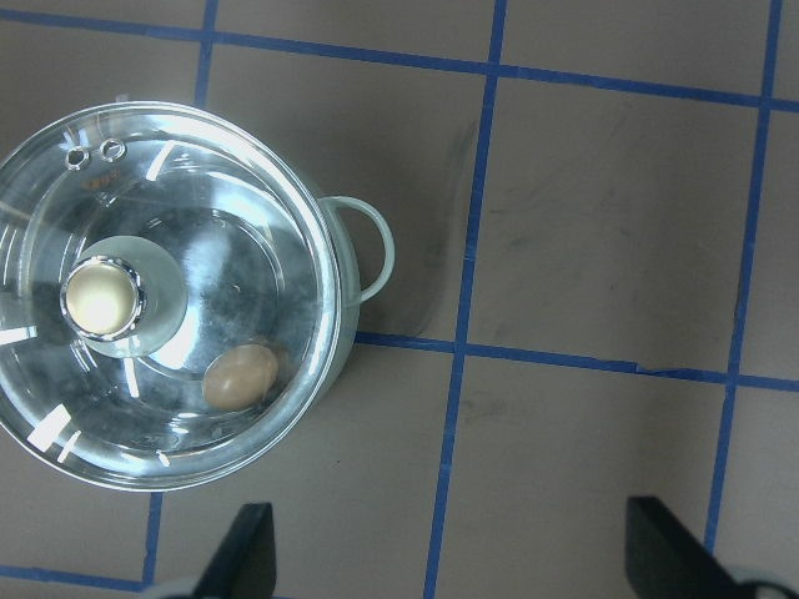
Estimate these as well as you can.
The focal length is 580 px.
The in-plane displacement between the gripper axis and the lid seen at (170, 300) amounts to 5.6 inches left and 1.7 inches up.
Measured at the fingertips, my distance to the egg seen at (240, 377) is 10.9 inches.
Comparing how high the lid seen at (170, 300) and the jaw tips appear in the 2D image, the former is higher.
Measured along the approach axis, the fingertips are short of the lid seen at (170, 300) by 6.6 inches.
